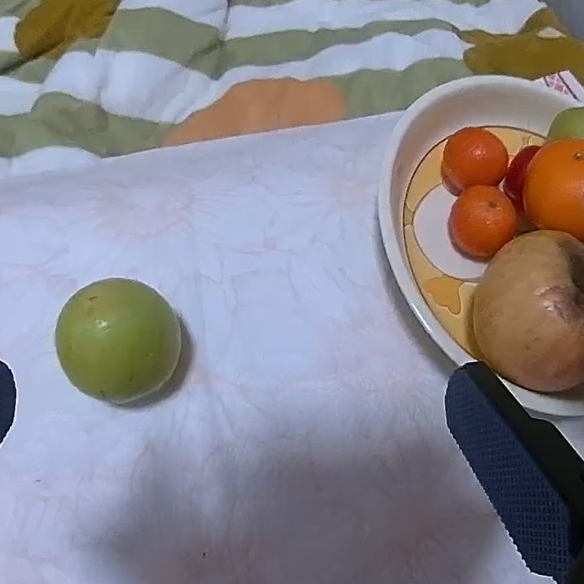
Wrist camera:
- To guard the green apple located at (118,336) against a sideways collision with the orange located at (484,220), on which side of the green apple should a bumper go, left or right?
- Right
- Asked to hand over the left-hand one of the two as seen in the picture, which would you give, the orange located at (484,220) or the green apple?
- The green apple
